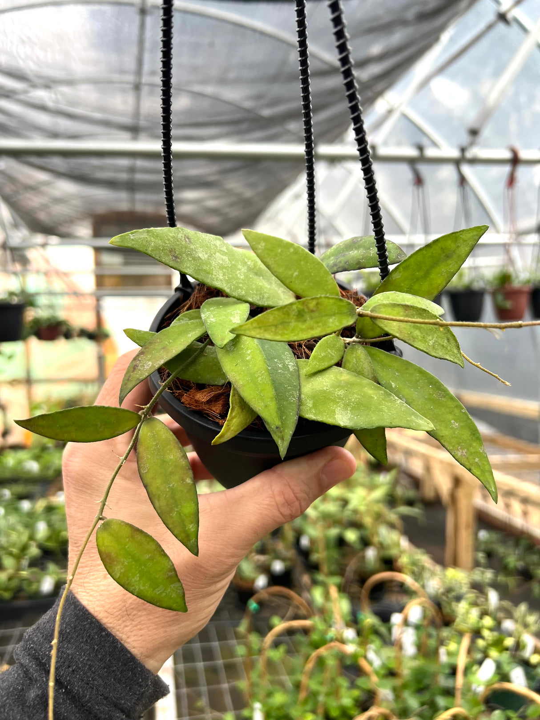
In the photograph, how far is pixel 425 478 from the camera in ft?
10.8

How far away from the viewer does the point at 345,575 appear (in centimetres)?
190

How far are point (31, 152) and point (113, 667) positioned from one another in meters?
1.33

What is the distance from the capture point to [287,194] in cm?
513

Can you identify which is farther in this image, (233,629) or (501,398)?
(501,398)

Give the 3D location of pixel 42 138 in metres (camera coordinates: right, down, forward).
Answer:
(-1.01, -0.98, 2.23)

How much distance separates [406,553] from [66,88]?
2165 millimetres

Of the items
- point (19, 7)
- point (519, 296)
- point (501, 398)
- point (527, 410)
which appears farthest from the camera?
point (501, 398)

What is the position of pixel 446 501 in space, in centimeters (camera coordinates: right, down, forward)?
(74, 60, 211)

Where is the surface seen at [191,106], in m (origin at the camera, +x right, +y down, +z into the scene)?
(-0.31, -1.01, 2.00)

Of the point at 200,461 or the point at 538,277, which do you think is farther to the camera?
the point at 538,277

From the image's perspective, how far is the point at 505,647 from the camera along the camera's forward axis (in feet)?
4.17

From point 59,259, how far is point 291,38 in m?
4.75

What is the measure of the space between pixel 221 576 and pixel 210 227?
10.7ft

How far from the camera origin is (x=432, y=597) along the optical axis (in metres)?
1.64

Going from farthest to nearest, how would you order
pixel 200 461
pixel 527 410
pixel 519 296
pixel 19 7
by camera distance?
pixel 527 410
pixel 519 296
pixel 19 7
pixel 200 461

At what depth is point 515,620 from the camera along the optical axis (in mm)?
1609

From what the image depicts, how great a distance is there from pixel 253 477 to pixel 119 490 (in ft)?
0.50

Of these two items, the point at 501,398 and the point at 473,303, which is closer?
the point at 473,303

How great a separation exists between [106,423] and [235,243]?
400cm

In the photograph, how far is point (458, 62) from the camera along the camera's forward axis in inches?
133

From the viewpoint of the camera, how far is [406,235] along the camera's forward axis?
4566mm

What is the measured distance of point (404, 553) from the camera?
1883mm
